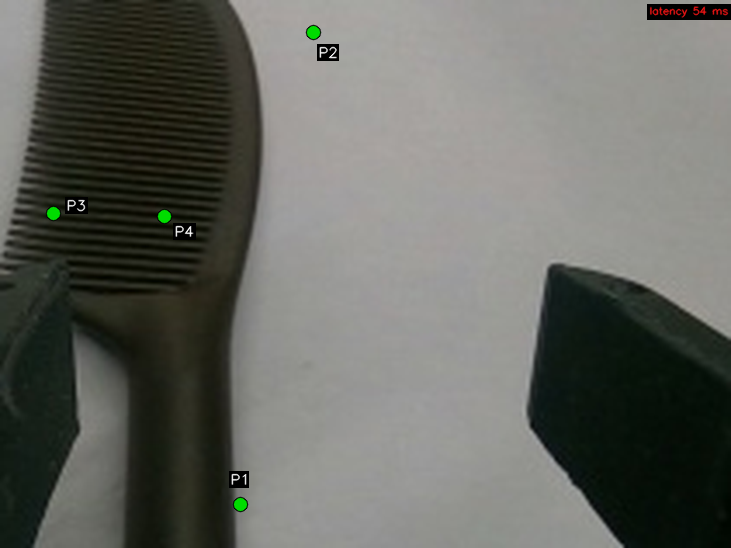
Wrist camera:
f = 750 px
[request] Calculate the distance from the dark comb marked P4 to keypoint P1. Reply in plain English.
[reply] The distance is about 6.1 centimetres.
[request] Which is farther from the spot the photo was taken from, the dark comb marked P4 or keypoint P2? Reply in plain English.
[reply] That's keypoint P2.
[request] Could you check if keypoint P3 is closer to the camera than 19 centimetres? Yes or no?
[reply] yes
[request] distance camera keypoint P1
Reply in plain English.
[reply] Close to 13.9 centimetres.
